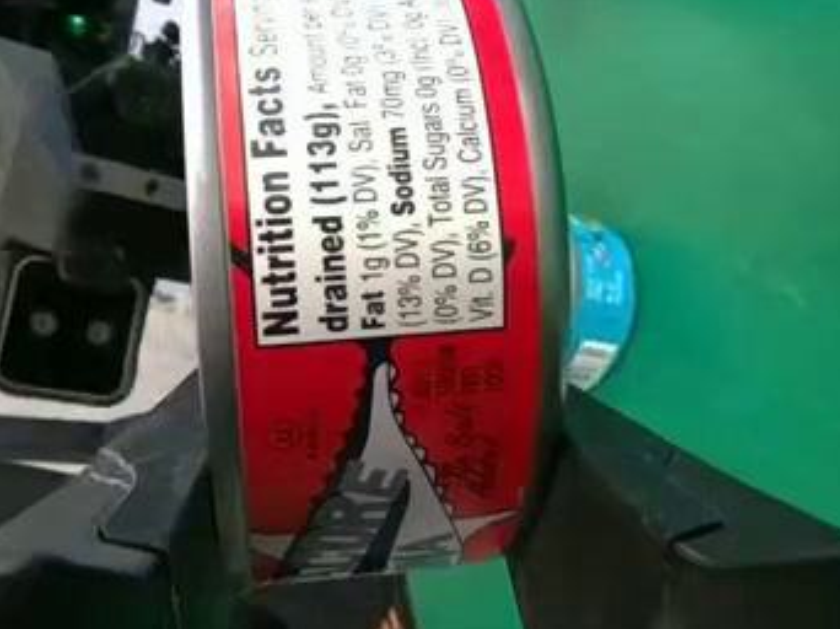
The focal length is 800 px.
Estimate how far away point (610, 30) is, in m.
0.404
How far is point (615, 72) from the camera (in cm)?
39.2
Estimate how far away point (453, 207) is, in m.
0.069
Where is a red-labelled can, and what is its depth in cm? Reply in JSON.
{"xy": [374, 200], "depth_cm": 6.8}
